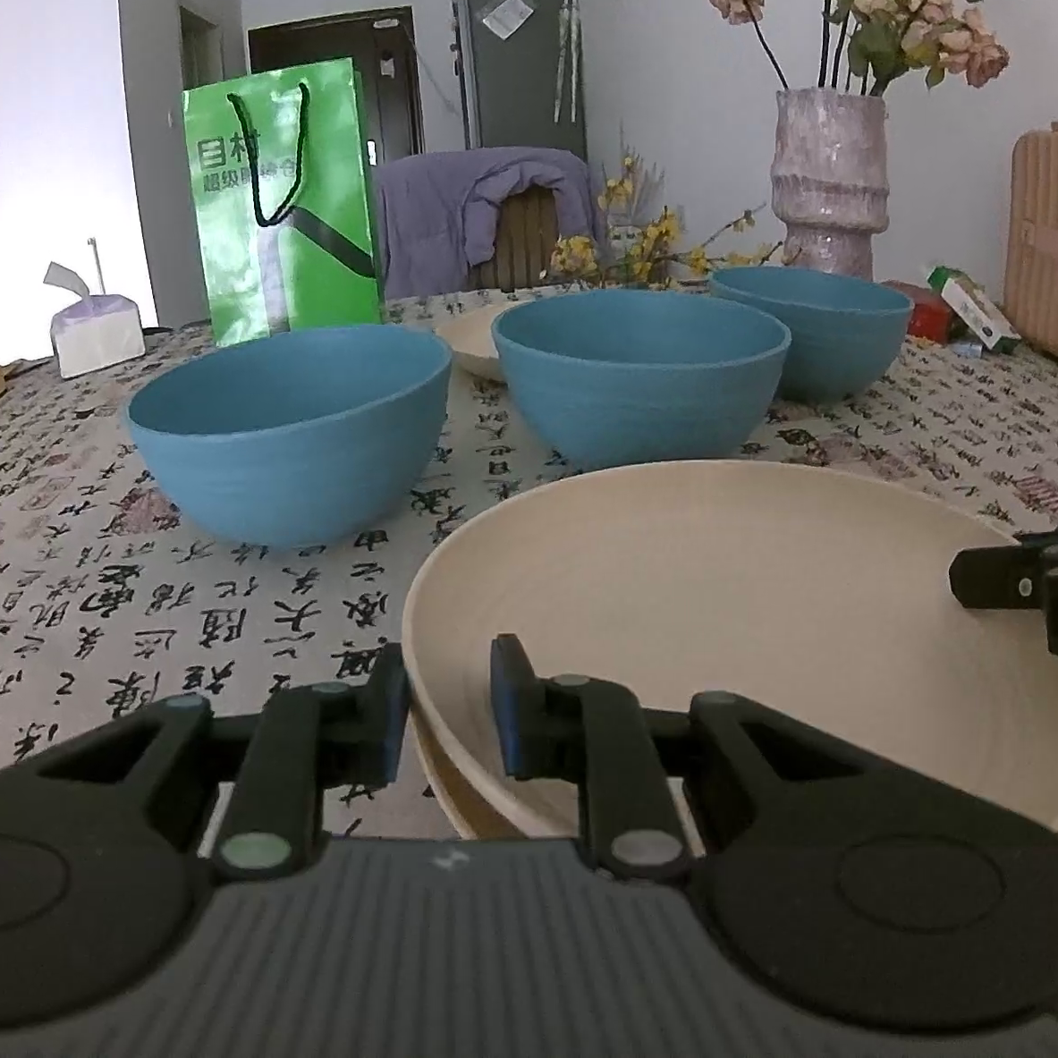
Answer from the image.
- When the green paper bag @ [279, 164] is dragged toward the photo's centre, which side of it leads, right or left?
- right
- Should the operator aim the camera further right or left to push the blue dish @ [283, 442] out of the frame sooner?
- right
